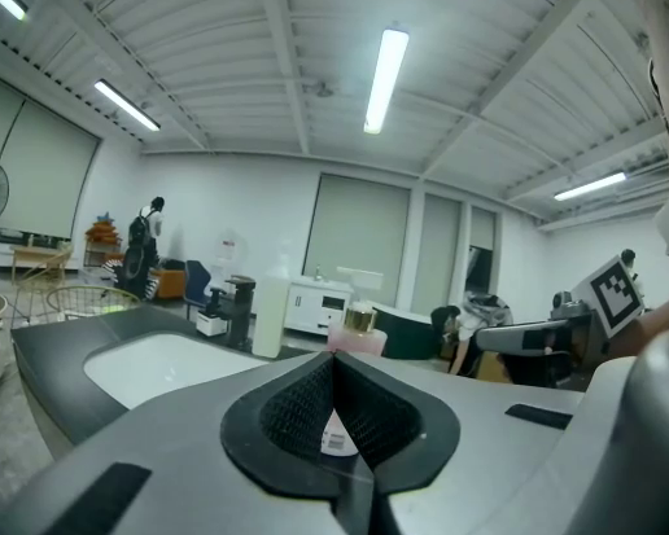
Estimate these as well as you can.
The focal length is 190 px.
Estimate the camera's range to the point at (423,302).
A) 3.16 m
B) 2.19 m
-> A) 3.16 m
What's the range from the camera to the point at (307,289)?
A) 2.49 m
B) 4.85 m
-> A) 2.49 m
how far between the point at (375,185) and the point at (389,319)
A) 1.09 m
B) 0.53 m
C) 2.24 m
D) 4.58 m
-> C) 2.24 m
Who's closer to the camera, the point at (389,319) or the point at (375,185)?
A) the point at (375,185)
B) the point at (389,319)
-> B) the point at (389,319)
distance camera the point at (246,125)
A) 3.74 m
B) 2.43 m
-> B) 2.43 m
